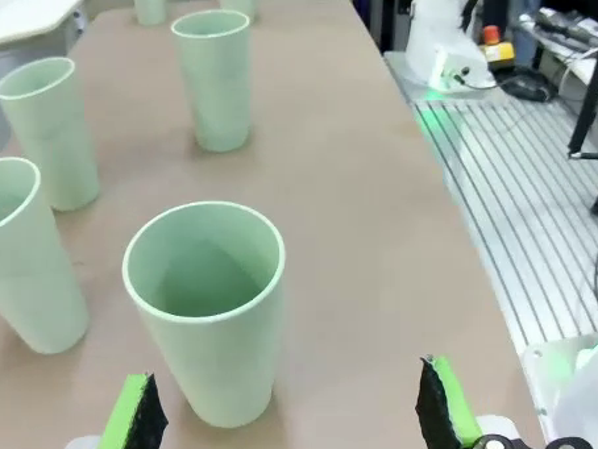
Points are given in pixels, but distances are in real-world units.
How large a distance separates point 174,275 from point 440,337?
0.785 feet

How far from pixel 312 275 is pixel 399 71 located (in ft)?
2.505

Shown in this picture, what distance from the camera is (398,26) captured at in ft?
6.691

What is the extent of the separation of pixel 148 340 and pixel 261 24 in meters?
0.734

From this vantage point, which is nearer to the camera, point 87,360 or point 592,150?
point 87,360

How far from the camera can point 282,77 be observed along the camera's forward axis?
0.741 meters

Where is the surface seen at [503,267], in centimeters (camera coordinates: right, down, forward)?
(29.5, 6.0, 64.2)

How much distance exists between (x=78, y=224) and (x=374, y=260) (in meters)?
0.323

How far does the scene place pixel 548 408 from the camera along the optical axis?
461 mm

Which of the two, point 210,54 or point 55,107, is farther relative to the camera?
point 210,54

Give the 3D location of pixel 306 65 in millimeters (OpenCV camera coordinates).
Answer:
(15, -268, 775)

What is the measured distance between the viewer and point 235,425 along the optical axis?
13.06 inches

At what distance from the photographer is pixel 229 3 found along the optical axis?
2.865ft

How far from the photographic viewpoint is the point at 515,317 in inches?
22.74

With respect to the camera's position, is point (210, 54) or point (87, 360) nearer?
point (87, 360)

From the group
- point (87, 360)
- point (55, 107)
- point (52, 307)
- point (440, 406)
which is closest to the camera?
point (440, 406)

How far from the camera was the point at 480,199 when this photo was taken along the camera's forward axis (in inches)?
29.50

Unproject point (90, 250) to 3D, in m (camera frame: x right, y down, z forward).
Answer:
(-0.218, 0.027, 0.466)

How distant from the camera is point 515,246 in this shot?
2.203 feet

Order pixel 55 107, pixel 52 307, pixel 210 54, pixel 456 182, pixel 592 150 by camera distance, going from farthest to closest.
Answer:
pixel 592 150, pixel 456 182, pixel 210 54, pixel 55 107, pixel 52 307

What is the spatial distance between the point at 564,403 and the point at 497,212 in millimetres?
355

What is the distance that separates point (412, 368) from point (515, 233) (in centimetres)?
41.1

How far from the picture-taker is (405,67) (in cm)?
106.8
